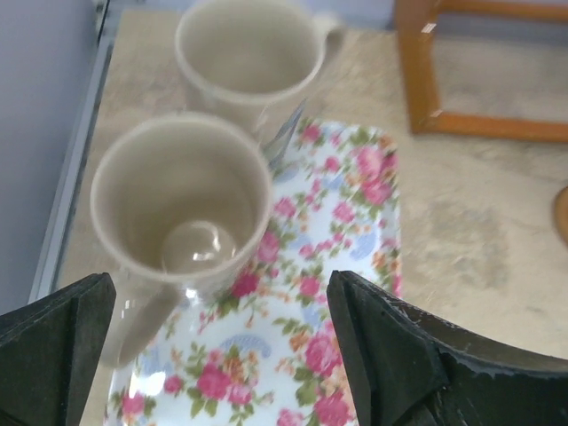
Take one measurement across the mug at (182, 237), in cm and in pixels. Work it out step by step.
True size ~ 7.9 cm
Opposite edges: (101, 243), (265, 231)
Size in pixels = sqrt((265 - 101)**2 + (243 - 231)**2) = 164 px
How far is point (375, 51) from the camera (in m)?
0.42
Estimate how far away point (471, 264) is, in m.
0.34
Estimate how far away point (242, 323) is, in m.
0.30
